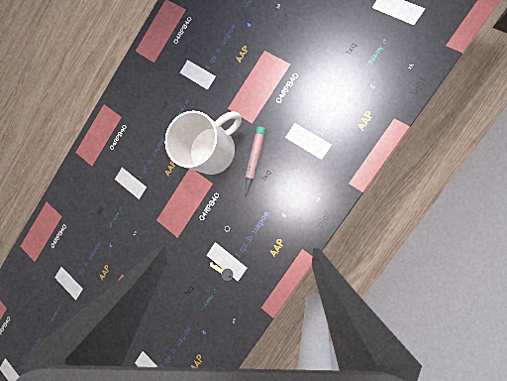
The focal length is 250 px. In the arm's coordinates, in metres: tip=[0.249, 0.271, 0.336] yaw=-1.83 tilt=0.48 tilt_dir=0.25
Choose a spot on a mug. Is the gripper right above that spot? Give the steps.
Mug: pixel (199, 141)
Spot straight below the gripper: (286, 227)
Offset right in the picture ≈ -0.157 m
Offset up in the picture ≈ 0.148 m
Picture right, in the arm's axes = (cos(yaw), sin(yaw)) = (cos(-1.83), sin(-1.83)) = (-0.256, -0.967)
Picture up, in the arm's axes = (-sin(yaw), cos(yaw)) = (0.967, -0.256)
Move = offset right · picture right + offset up · picture up = -0.157 · (-0.256, -0.967) + 0.148 · (0.967, -0.256) = (0.183, 0.114) m
Goal = tip + move = (0.249, 0.271) + (0.183, 0.114) = (0.432, 0.385) m
Length of the move = √(0.183² + 0.114²) = 0.216 m
Lined up (within 0.02 m)? 0.216 ≥ 0.02, so no
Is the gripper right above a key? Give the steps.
Key: pixel (224, 272)
Spot straight below the gripper: (286, 227)
Offset right in the picture ≈ -0.104 m
Offset up in the picture ≈ -0.078 m
Picture right, in the arm's axes = (cos(yaw), sin(yaw)) = (cos(-1.83), sin(-1.83)) = (-0.256, -0.967)
Picture up, in the arm's axes = (-sin(yaw), cos(yaw)) = (0.967, -0.256)
Move = offset right · picture right + offset up · picture up = -0.104 · (-0.256, -0.967) + (-0.078) · (0.967, -0.256) = (-0.049, 0.121) m
Goal = tip + move = (0.249, 0.271) + (-0.049, 0.121) = (0.200, 0.392) m
Length of the move = √((-0.049)² + 0.121²) = 0.131 m
Lined up (within 0.02 m)? 0.131 ≥ 0.02, so no
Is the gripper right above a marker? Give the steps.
Marker: pixel (253, 158)
Spot straight below the gripper: (286, 227)
Offset right in the picture ≈ -0.053 m
Offset up in the picture ≈ 0.112 m
Picture right, in the arm's axes = (cos(yaw), sin(yaw)) = (cos(-1.83), sin(-1.83)) = (-0.256, -0.967)
Picture up, in the arm's axes = (-sin(yaw), cos(yaw)) = (0.967, -0.256)
Move = offset right · picture right + offset up · picture up = -0.053 · (-0.256, -0.967) + 0.112 · (0.967, -0.256) = (0.122, 0.023) m
Goal = tip + move = (0.249, 0.271) + (0.122, 0.023) = (0.371, 0.294) m
Length of the move = √(0.122² + 0.023²) = 0.124 m
Lined up (within 0.02 m)? 0.124 ≥ 0.02, so no
